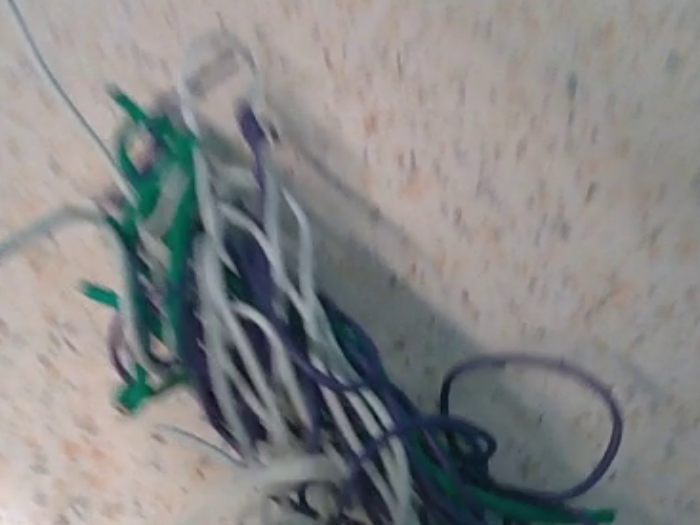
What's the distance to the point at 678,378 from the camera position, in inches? 6.6
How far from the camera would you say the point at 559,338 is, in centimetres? 17.3
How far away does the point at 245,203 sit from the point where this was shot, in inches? 7.3
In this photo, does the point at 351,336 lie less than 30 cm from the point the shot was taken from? yes
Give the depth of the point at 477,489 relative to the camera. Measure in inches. 6.3
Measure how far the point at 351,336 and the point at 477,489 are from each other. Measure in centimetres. 4.4
